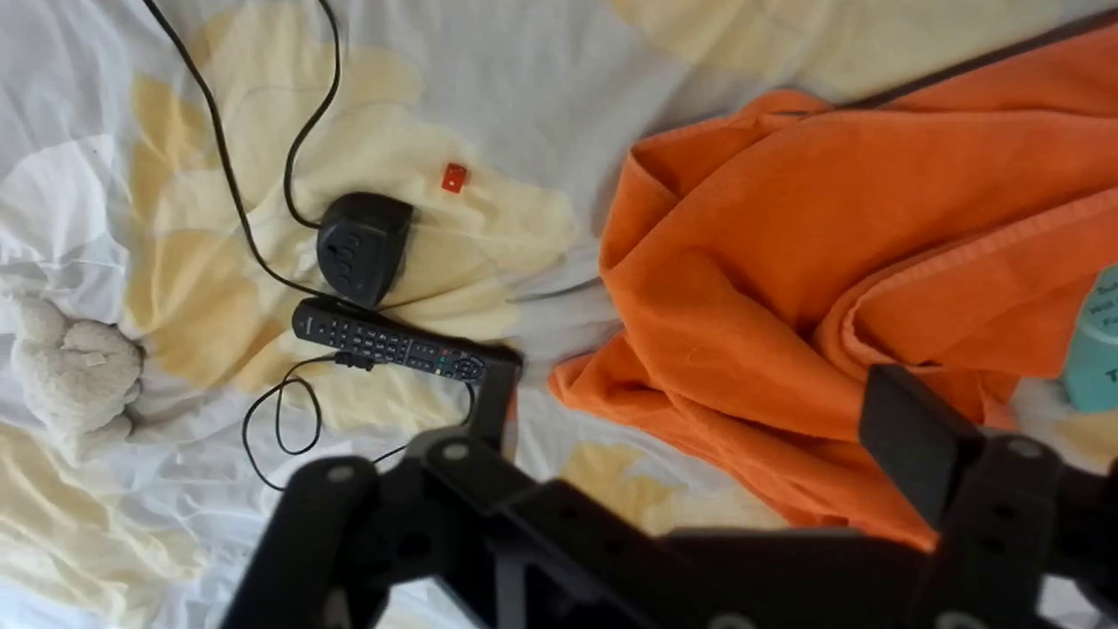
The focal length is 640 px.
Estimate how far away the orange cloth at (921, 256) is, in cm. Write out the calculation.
True span: about 33.4 cm
Edge pixels: (678, 129), (1071, 335)
Span in the image = sqrt((1071 - 678)^2 + (335 - 129)^2) = 444 px
Distance from the camera = focal length * true span / span in the image = 640 * 33.4 / 444 = 48.1 cm
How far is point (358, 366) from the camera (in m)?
0.64
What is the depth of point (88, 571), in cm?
88.0
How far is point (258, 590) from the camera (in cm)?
8.3
